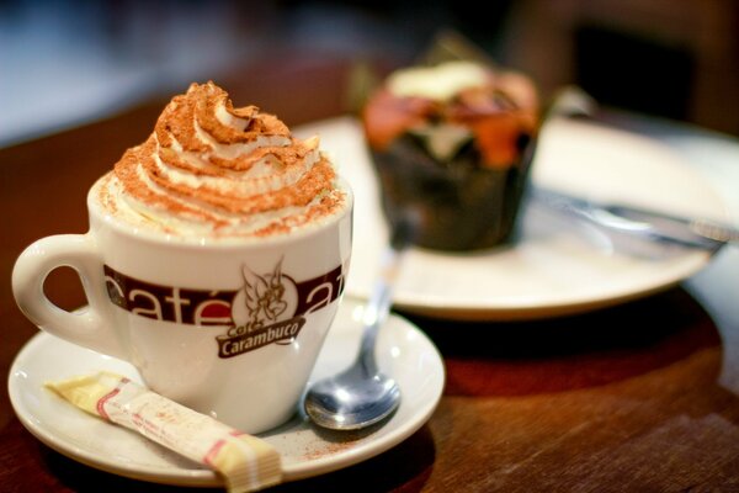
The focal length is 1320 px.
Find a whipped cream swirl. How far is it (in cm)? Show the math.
Position in the image: (222, 171)
Edges: (113, 169), (335, 176)
Span in the image = sqrt((335 - 113)**2 + (176 - 169)**2) = 222 px
Physical span ~ 7.4 cm
Distance = focal length * physical span / span in the image = 1320 * 7.4 / 222 = 44.0 cm
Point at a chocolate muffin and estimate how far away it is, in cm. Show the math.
Position in the image: (453, 150)
Edges: (444, 64), (466, 249)
Span in the image = sqrt((466 - 444)**2 + (249 - 64)**2) = 186 px
Physical span ~ 8.6 cm
Distance = focal length * physical span / span in the image = 1320 * 8.6 / 186 = 61.0 cm
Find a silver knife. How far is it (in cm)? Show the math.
Position in the image: (641, 221)
Edges: (532, 196), (737, 240)
Span in the image = sqrt((737 - 532)**2 + (240 - 196)**2) = 210 px
Physical span ~ 9.5 cm
Distance = focal length * physical span / span in the image = 1320 * 9.5 / 210 = 59.7 cm
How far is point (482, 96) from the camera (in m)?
0.618
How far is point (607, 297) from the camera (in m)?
0.521
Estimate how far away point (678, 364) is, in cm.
51.0
